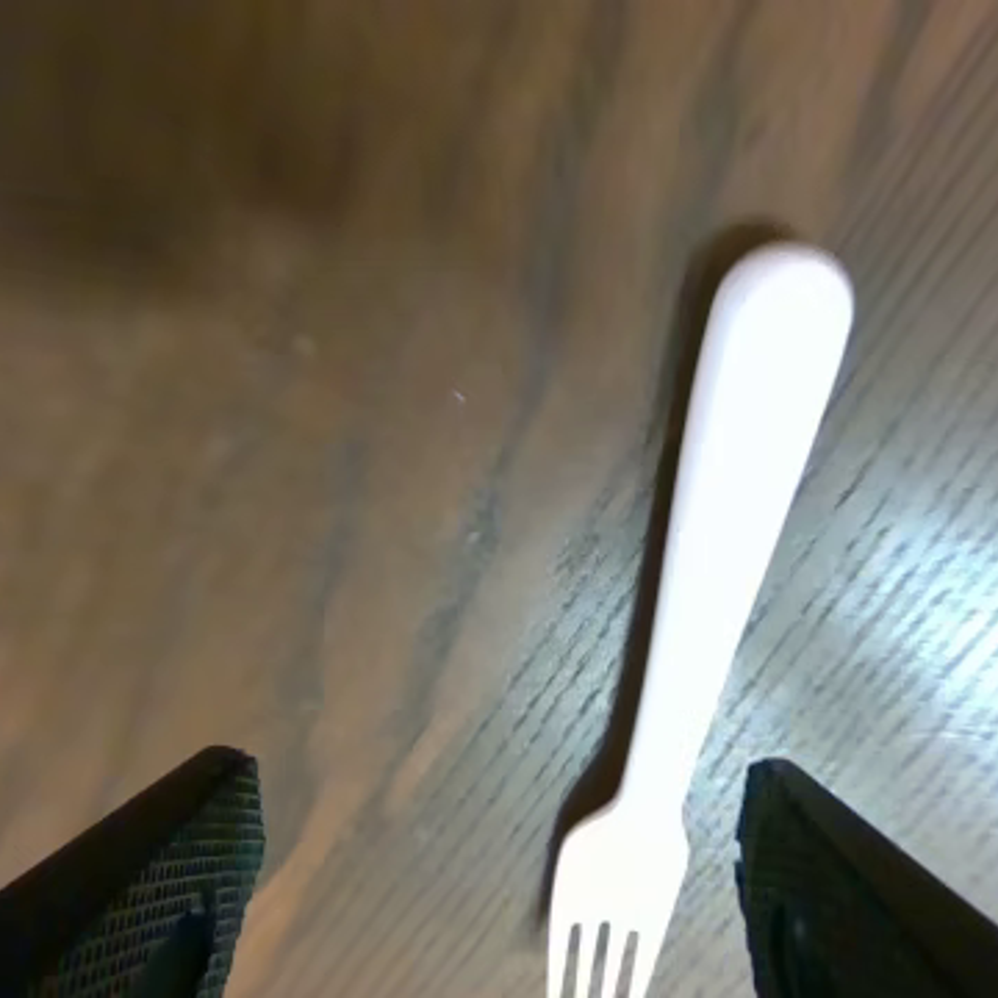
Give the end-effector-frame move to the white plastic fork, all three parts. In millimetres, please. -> Right: 45 millimetres, then up: 39 millimetres, then forward: 70 millimetres
